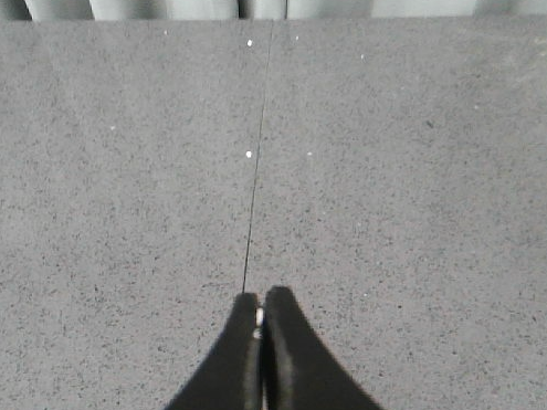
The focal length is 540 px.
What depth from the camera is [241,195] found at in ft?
1.62

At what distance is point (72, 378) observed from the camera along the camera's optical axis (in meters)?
0.39

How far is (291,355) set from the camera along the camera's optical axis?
86 millimetres

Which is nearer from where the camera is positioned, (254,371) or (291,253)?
(254,371)

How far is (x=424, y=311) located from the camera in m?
0.41

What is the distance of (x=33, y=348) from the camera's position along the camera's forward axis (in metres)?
0.41

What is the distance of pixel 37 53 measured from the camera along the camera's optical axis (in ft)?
2.13

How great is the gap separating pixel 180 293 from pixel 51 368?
0.11 metres

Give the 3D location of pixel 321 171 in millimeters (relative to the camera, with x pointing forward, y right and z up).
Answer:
(509, 44, 31)

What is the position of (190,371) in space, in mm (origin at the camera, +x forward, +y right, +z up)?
(392, -59, -118)

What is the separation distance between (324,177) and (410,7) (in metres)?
0.30

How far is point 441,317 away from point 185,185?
24.9cm

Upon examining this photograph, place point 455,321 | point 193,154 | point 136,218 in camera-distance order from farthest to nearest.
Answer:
1. point 193,154
2. point 136,218
3. point 455,321

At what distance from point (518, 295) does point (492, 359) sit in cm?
5.9

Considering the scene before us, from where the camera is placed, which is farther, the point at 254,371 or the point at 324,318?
the point at 324,318

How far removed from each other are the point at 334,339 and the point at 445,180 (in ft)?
0.61

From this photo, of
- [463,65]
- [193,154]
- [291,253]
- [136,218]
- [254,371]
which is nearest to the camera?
[254,371]

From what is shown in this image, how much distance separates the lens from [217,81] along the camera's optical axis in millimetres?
601

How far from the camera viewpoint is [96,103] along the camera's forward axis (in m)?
0.59

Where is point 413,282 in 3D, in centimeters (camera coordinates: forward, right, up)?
(43.1, 10.9, -6.0)

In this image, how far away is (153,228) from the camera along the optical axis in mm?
475

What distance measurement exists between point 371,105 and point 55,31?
0.41m

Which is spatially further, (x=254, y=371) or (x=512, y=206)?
(x=512, y=206)
